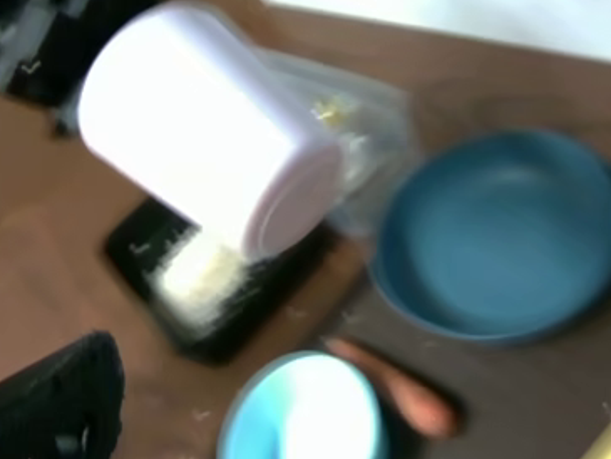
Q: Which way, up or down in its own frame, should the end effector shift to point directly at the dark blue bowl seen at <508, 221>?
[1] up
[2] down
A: [2]
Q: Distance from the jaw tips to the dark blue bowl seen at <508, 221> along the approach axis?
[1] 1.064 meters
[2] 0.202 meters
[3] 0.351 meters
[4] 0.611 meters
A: [3]
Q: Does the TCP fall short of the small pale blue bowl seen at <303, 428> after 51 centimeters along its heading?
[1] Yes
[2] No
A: [2]
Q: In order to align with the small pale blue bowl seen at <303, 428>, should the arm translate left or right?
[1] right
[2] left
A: [2]
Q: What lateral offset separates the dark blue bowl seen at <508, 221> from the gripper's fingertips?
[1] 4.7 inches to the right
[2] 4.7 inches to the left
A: [1]
